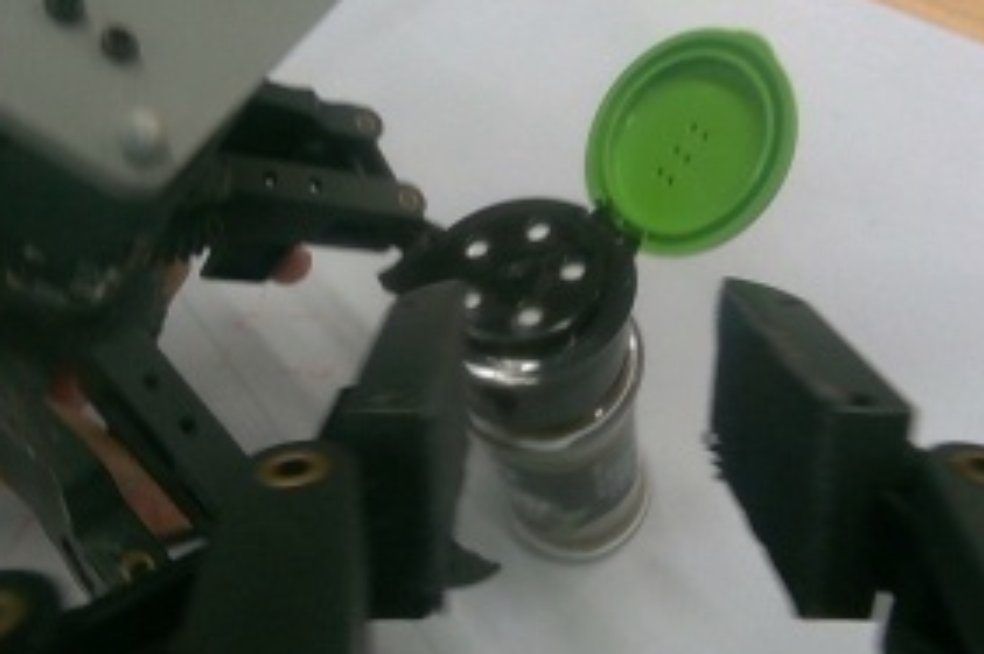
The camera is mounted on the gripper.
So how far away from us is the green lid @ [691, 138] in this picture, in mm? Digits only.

136

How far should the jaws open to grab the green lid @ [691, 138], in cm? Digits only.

3.7

